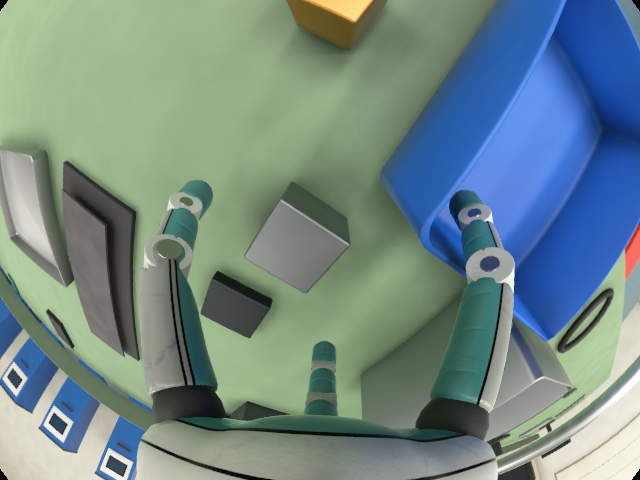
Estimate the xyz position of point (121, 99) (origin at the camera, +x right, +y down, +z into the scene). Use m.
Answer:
(-0.173, -0.122, 0.128)

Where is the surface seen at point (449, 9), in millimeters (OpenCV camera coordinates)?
(90, -161, 91)

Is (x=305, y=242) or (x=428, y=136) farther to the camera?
(x=305, y=242)

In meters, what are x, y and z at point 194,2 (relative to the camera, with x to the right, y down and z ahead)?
(-0.093, -0.177, 0.094)

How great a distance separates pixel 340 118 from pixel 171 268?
0.430ft

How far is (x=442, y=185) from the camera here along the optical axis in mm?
75

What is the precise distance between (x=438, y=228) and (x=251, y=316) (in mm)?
178

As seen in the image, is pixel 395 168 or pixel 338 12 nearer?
pixel 338 12

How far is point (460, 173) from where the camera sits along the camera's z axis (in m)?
0.07

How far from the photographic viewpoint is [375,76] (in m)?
0.12

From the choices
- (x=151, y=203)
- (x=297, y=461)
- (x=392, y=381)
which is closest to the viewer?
(x=297, y=461)

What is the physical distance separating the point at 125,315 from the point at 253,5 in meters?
0.39

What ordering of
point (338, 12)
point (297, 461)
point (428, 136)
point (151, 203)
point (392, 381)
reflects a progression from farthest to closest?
1. point (392, 381)
2. point (151, 203)
3. point (428, 136)
4. point (338, 12)
5. point (297, 461)

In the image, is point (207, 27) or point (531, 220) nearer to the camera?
point (207, 27)

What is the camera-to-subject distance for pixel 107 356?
15.09 inches

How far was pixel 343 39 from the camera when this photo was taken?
0.10 metres

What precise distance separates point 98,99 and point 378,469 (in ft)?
0.95

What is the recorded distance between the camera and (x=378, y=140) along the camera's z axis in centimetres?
14.5

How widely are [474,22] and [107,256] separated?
39.5 cm

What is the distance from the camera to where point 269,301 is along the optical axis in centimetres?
21.1

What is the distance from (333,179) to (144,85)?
0.577ft

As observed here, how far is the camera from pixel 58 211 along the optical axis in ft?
0.61

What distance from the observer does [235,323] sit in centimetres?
22.0
